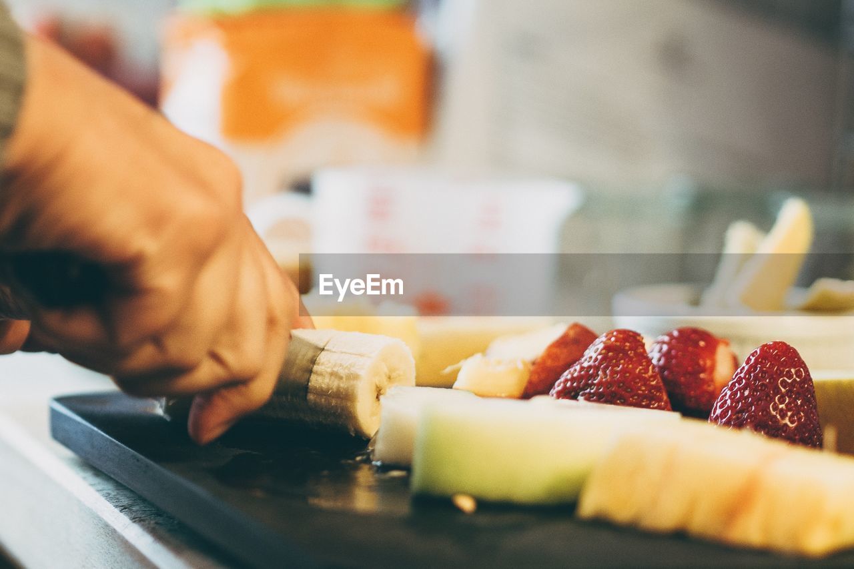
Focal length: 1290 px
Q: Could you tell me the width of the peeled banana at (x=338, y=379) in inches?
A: 1.4
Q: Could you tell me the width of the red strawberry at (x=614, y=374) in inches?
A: 1.2
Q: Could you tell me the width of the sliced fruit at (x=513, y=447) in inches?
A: 1.1
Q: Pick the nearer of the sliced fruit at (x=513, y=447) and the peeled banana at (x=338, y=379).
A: sliced fruit
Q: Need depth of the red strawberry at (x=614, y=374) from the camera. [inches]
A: 15.7
